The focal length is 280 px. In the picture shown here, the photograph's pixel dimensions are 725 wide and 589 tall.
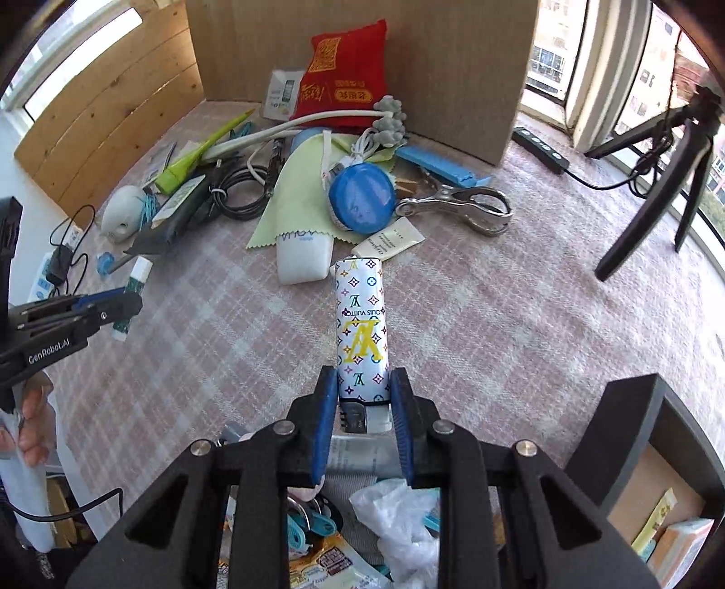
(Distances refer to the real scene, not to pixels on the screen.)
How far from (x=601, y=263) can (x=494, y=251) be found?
4.13 inches

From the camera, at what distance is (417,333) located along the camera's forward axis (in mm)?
186

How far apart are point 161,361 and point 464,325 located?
0.27m

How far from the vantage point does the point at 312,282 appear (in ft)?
0.69

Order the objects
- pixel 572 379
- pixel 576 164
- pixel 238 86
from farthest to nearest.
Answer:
pixel 238 86, pixel 576 164, pixel 572 379

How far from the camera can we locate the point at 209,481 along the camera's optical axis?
2.12 inches

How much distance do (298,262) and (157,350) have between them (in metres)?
0.17

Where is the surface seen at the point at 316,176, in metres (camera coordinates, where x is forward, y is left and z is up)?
(0.217, 0.040, 0.106)

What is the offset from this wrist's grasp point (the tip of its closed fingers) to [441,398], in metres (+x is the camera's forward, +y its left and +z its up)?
(0.039, -0.049, -0.027)

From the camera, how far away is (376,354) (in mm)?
118

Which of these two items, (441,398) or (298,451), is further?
(441,398)

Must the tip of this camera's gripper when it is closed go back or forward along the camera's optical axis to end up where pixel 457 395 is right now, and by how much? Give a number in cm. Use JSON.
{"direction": "forward", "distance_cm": 3.8}

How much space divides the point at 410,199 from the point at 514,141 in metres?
0.17

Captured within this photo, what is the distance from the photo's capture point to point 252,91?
1.049ft

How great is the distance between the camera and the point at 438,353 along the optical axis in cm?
17.9

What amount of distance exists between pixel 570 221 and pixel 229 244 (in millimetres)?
325

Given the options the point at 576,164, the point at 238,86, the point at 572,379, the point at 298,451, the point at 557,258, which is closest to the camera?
the point at 298,451

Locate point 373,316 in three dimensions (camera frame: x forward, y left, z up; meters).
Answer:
(0.124, -0.004, -0.007)

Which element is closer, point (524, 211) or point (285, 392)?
point (285, 392)

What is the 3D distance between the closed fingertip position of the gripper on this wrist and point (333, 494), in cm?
9.5

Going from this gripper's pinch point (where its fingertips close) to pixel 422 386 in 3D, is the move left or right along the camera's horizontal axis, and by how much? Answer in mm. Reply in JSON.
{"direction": "right", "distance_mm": 37}

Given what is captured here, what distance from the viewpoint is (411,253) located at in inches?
8.22

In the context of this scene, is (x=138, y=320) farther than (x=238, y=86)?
No

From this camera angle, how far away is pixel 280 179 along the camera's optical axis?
221 millimetres

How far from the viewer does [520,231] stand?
20.3 cm

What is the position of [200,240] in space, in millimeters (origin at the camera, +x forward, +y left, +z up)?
(251, 172, 64)

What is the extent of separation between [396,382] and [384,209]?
5.73 inches
